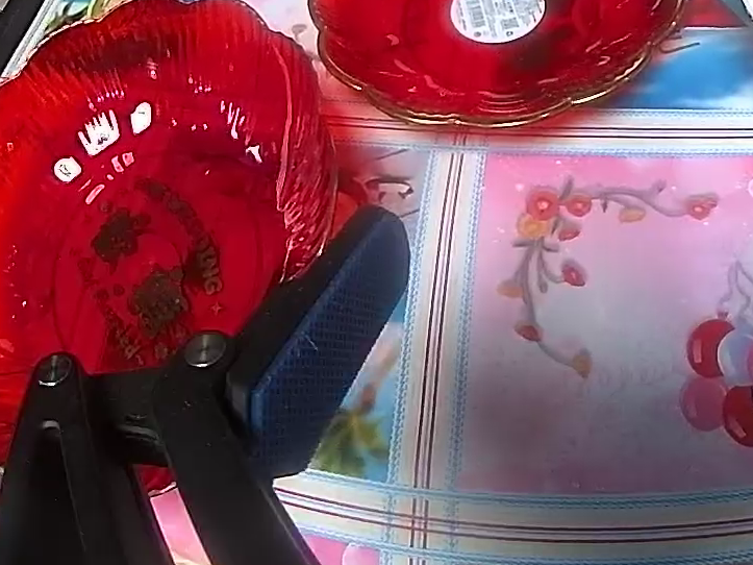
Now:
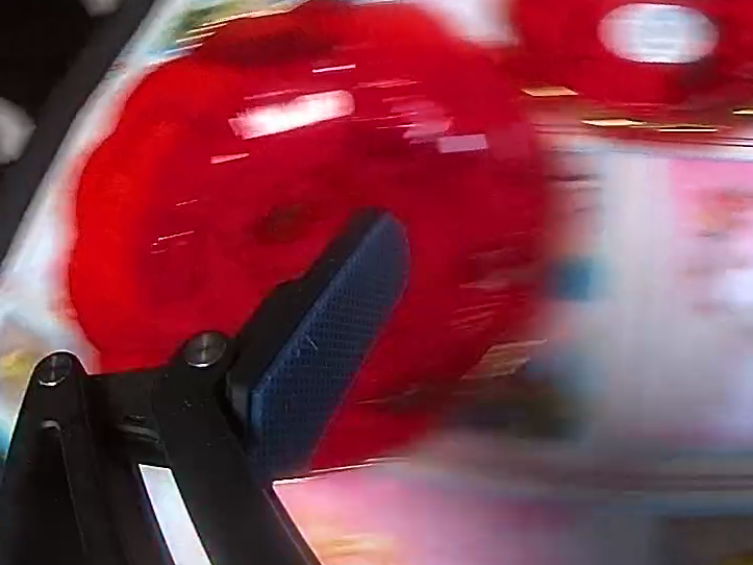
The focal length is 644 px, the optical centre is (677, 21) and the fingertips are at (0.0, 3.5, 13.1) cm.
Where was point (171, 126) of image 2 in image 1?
[19, 144]
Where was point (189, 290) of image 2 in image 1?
[41, 311]
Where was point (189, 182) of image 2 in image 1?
[35, 202]
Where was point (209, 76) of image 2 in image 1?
[48, 90]
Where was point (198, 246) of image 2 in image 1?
[46, 266]
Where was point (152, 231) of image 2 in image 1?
[5, 255]
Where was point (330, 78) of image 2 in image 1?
[152, 84]
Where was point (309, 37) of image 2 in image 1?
[135, 40]
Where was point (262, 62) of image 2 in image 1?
[93, 71]
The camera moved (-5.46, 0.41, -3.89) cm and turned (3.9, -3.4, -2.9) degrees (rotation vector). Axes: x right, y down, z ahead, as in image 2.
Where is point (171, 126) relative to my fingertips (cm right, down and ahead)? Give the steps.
Same point in image 1: (19, 144)
Lens distortion: too large to triangulate
Depth: about 20.7 cm
Right of the camera: about -21.4 cm
Down from the camera: about 4.4 cm
From the fingertips = (right, down, depth) - fingertips = (-21.4, 4.4, 20.7) - (0.0, 3.5, 13.1) = (-21.4, 0.9, 7.6) cm
Would the fingertips close on that exact spot? no
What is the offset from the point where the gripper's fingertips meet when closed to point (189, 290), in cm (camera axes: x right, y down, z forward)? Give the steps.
Same point in image 1: (41, 311)
Lens distortion: too large to triangulate
Depth: about 17.9 cm
Right of the camera: about -18.8 cm
Down from the camera: about 10.4 cm
From the fingertips = (right, down, depth) - fingertips = (-18.8, 10.4, 17.9) - (0.0, 3.5, 13.1) = (-18.8, 6.9, 4.8) cm
Would the fingertips close on that exact spot? no
